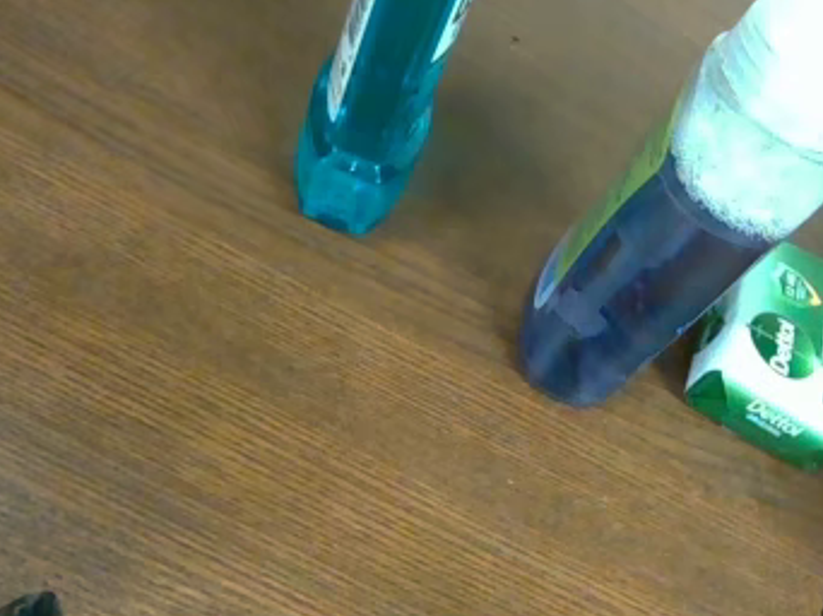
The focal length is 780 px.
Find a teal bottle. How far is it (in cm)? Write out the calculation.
Position in the image: (393, 66)
Edges: (339, 36), (438, 80)
Span in the image = √((438 - 339)² + (80 - 36)²) = 108 px
Physical span ≈ 3.0 cm
Depth = focal length · physical span / span in the image = 780 · 3.0 / 108 = 21.7 cm
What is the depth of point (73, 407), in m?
0.20
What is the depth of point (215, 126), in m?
0.27
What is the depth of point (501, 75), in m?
0.35
